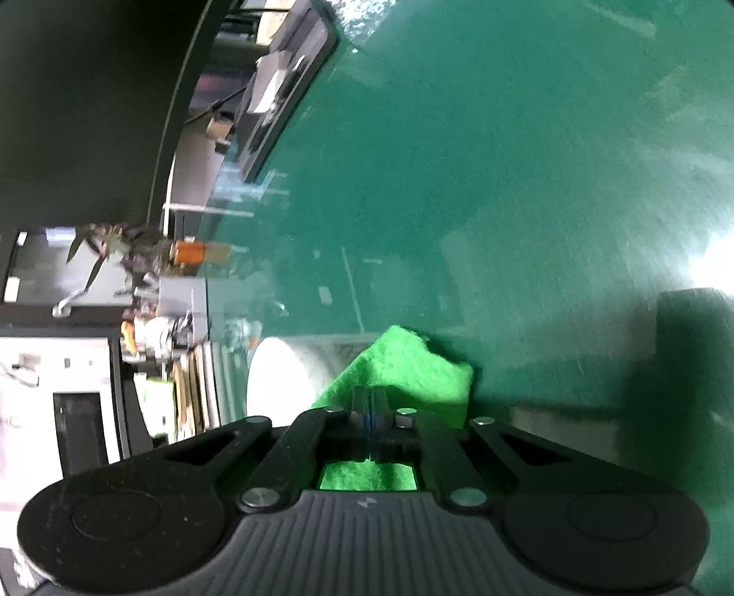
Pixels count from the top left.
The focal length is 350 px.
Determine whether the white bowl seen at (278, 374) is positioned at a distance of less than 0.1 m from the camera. no
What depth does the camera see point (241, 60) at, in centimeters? 34.1 cm
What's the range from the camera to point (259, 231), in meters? 0.374 m
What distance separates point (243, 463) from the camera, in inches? 2.7 in
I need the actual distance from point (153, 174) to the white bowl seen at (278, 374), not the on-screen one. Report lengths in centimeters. 35.7 cm
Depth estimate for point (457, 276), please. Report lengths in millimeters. 160 mm
